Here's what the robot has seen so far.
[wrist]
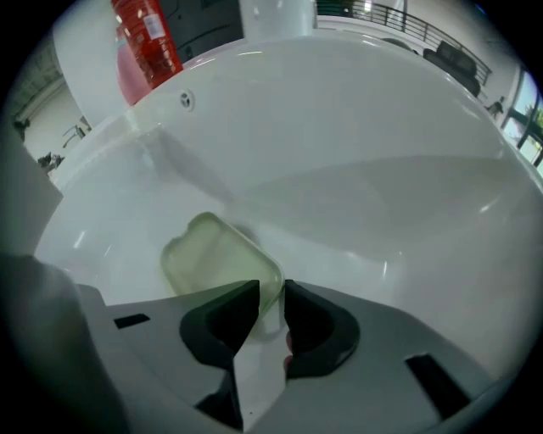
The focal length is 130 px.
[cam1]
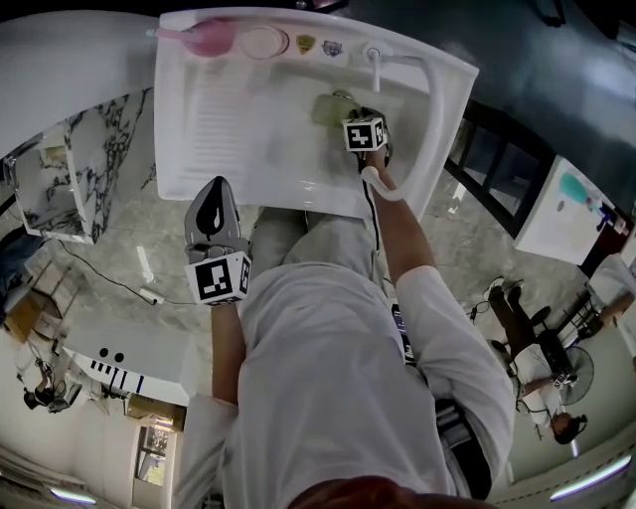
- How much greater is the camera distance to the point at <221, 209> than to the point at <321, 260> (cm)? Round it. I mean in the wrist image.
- It's 4 centimeters farther away.
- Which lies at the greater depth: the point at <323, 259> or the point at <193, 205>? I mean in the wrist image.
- The more distant is the point at <193, 205>.
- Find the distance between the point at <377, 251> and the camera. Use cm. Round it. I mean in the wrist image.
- It's about 9 centimeters away.
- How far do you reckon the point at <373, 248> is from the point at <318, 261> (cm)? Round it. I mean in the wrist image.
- That's roughly 5 centimeters.
